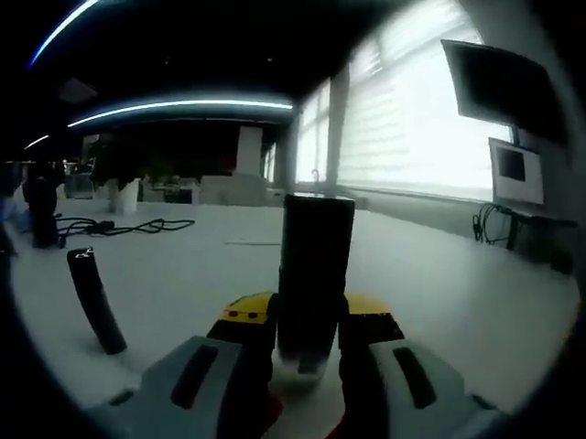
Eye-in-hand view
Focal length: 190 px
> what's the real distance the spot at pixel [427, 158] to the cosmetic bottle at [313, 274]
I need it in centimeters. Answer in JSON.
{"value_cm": 130.3}
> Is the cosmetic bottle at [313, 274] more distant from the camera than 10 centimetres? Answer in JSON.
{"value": false}
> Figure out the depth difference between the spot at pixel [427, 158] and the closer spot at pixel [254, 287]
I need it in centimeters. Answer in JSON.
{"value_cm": 80.1}
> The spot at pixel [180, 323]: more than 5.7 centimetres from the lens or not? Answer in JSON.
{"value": true}
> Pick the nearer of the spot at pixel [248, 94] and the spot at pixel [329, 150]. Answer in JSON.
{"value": "spot at pixel [329, 150]"}
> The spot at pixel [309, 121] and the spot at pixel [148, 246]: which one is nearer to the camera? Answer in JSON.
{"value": "spot at pixel [148, 246]"}
